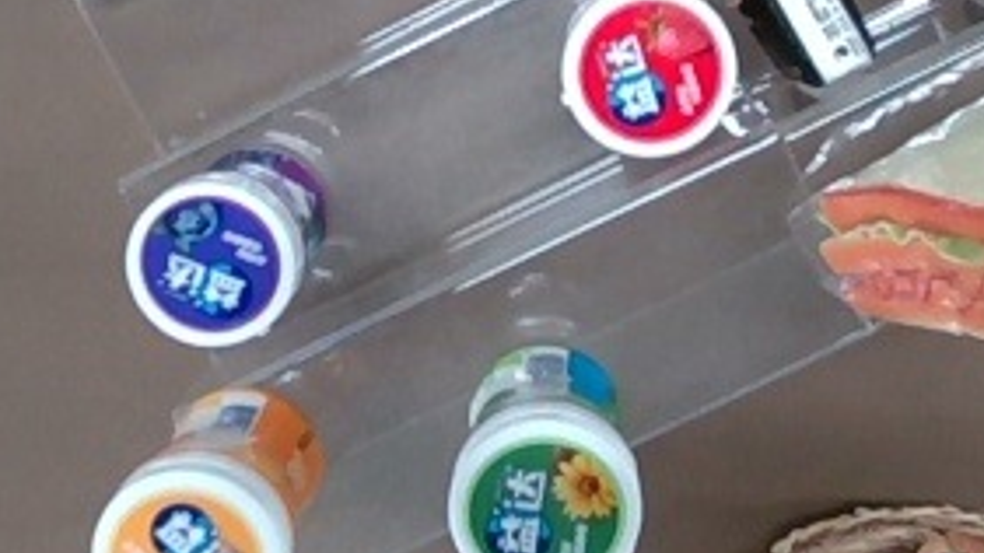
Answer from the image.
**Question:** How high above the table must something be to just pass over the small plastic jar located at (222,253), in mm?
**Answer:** 168 millimetres

